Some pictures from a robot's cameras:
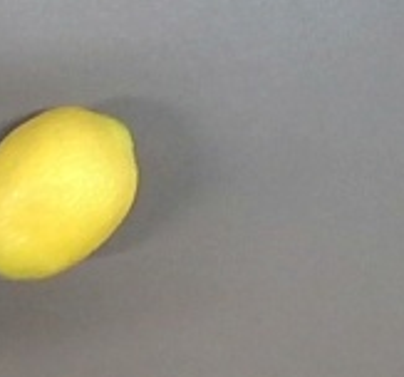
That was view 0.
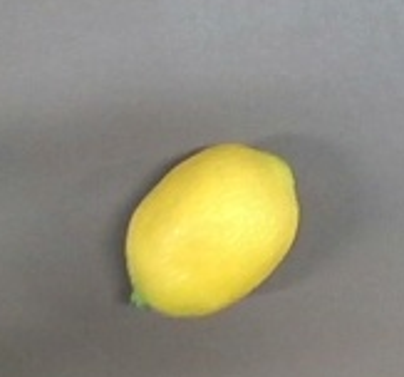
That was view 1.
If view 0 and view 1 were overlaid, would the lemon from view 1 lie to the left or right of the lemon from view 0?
right
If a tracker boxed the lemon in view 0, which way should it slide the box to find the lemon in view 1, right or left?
right
